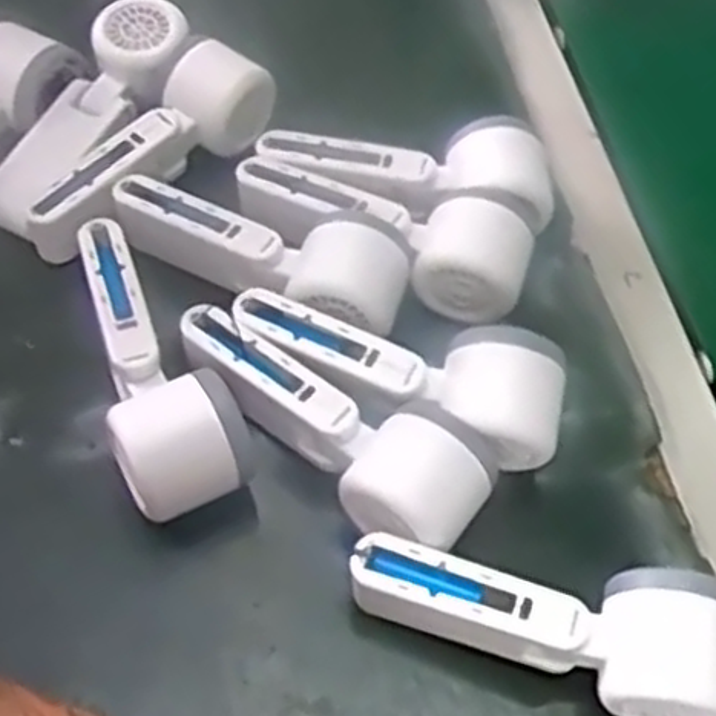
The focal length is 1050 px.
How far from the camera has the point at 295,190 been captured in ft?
1.93

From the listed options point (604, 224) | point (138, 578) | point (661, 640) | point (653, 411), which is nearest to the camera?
point (661, 640)

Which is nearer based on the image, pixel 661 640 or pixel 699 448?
pixel 661 640

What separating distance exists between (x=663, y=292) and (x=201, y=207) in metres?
0.27

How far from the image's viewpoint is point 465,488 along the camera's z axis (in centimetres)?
47.6

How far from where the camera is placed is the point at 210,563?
0.50 m

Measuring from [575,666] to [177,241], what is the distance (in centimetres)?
29.5

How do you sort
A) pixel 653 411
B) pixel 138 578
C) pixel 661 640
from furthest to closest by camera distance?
pixel 653 411
pixel 138 578
pixel 661 640

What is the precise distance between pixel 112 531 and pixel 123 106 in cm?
25.8

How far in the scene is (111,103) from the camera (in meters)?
0.61

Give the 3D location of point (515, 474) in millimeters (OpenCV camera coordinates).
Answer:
(78, 57, 522)

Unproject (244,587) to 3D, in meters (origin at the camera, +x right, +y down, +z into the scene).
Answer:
(-0.053, 0.108, 0.502)

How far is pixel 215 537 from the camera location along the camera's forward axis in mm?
508

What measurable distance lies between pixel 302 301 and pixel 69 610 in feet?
0.61

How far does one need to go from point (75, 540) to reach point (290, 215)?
0.21 meters

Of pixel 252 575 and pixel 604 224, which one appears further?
pixel 604 224

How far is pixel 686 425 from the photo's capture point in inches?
21.66

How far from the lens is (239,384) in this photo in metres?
0.51

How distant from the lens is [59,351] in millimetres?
559

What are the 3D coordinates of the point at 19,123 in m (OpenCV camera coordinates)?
(-0.199, -0.138, 0.613)

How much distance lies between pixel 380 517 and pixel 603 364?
0.17 m

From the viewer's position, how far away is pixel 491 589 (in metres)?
0.46
